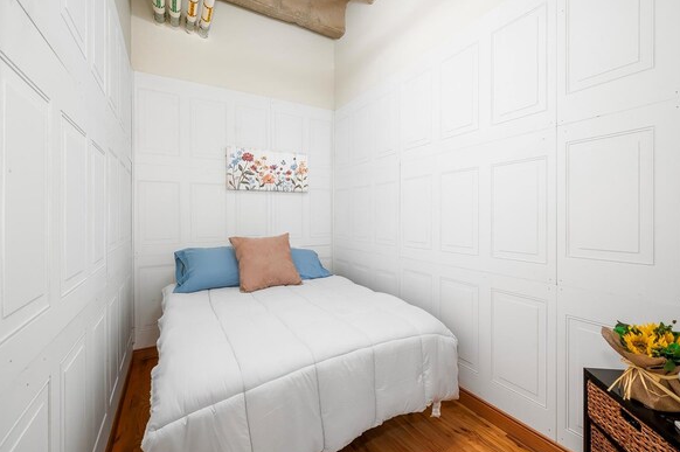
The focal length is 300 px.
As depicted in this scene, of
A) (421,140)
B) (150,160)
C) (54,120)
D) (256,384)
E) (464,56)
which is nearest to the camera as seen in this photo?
(54,120)

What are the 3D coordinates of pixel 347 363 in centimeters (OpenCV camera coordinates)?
(4, 64, 139)

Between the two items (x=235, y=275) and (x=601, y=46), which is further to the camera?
(x=235, y=275)

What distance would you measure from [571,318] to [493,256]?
48cm

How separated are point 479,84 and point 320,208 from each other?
6.82 ft

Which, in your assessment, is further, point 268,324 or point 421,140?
point 421,140

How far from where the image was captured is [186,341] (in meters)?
1.43

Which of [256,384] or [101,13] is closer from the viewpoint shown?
[256,384]

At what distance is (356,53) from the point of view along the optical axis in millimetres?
3114

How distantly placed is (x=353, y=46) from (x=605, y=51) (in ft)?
7.99

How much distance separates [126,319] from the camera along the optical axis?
2.33m

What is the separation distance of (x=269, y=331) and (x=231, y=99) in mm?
2423

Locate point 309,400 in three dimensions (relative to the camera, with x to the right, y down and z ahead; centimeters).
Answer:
(-13, 74, 128)

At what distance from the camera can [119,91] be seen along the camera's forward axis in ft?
6.57

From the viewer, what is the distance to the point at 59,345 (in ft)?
3.17

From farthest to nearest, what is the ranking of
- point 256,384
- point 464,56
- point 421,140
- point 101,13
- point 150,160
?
point 150,160 → point 421,140 → point 464,56 → point 101,13 → point 256,384

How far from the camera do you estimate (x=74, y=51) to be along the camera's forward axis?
1108 mm

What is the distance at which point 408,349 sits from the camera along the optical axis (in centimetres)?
157

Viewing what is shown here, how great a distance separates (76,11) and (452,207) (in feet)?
6.78

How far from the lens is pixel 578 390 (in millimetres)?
1389

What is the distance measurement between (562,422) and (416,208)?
1505 mm

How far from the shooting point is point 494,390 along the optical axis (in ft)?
5.83

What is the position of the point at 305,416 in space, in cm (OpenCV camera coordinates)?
(-14, 80, 127)
